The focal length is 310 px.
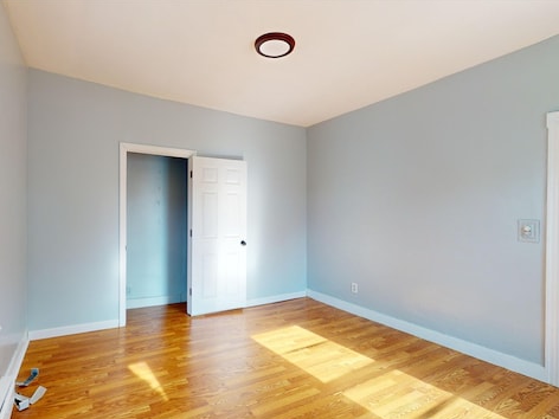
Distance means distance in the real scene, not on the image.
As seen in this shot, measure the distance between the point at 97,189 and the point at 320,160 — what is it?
298 cm

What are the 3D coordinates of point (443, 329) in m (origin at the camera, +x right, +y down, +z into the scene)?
(1.57, 1.17, 3.22)

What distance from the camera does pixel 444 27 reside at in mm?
2408

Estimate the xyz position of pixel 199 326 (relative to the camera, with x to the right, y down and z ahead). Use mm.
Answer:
(-913, 1315, 3426)

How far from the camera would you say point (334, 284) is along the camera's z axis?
4.40 metres

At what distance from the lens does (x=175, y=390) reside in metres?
2.17

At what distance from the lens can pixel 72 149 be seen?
3.02 metres

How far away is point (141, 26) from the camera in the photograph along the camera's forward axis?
2191mm

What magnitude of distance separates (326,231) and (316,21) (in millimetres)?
2852

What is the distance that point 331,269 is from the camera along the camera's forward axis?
446 cm

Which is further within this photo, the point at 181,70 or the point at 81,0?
the point at 181,70

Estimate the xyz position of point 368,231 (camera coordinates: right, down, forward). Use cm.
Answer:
(107, 27, 397)

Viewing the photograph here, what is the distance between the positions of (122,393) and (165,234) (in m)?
2.49

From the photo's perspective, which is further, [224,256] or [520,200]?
[224,256]

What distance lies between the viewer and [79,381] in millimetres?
2176

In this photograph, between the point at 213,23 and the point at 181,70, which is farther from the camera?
the point at 181,70

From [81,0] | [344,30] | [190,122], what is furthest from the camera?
[190,122]

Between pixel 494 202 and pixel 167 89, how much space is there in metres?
3.35

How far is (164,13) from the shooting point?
2068mm

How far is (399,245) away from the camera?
364 centimetres

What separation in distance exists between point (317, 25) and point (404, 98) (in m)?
1.70

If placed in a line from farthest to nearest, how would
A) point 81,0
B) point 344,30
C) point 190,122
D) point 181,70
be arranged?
point 190,122 → point 181,70 → point 344,30 → point 81,0

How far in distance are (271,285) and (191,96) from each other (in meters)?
2.76
